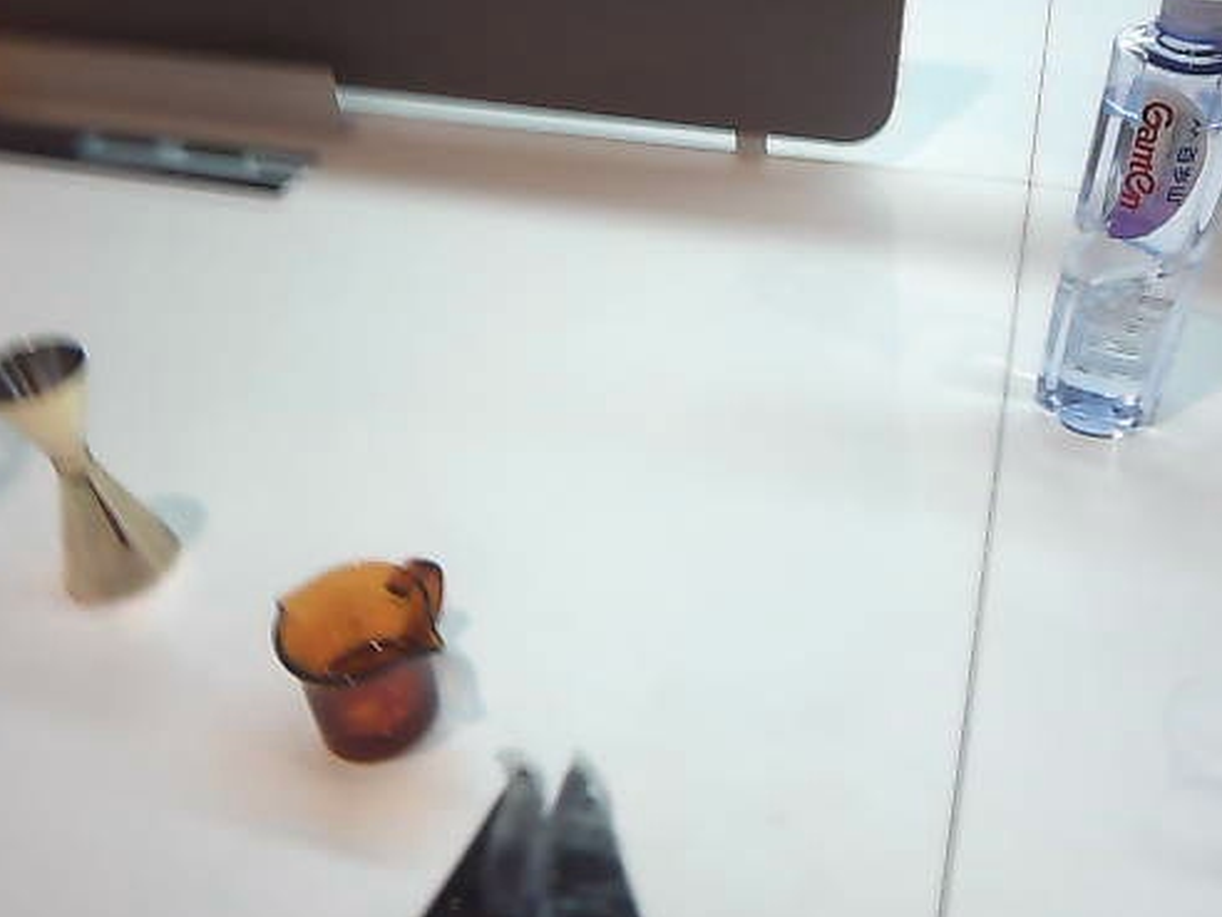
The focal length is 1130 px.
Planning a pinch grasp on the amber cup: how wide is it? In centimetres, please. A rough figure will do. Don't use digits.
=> five centimetres
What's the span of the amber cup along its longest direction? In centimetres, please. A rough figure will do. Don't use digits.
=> eight centimetres
